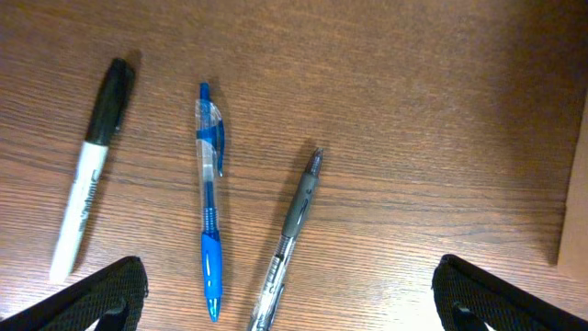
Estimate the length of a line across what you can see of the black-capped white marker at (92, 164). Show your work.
Real size: about 13.5 cm
Opposite edges: (56, 282), (124, 60)
Size in the image = sqrt((124 - 56)^2 + (282 - 60)^2) = 232 px
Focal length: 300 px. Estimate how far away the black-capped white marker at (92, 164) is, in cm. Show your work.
Depth = focal length * real size / size in the image = 300 * 13.5 / 232 = 17.5 cm
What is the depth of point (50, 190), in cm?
17.7
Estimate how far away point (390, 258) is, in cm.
19.6
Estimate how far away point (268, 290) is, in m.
0.18
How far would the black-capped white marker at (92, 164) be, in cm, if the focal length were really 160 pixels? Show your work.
Depth = focal length * real size / size in the image = 160 * 13.5 / 232 = 9.3 cm
